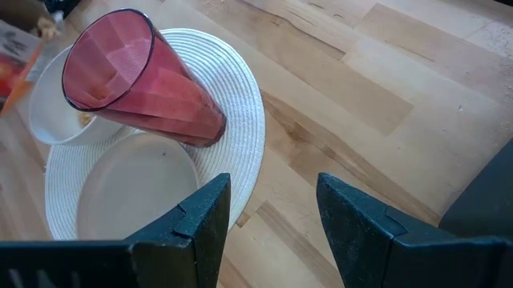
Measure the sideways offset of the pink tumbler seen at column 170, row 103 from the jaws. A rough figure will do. 84 mm left
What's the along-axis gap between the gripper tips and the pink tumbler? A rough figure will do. Approximately 126 mm
